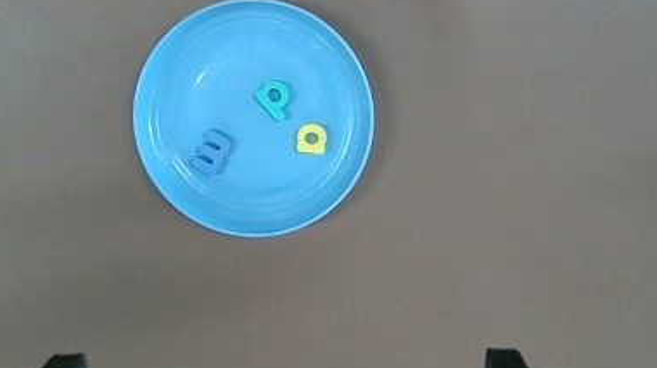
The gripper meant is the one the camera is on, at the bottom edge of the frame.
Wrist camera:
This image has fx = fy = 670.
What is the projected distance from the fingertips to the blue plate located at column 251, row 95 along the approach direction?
Estimated 40.8 cm.
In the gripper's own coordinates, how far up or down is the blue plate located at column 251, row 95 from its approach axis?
It's 4.0 cm up.
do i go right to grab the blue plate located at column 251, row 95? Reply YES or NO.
NO
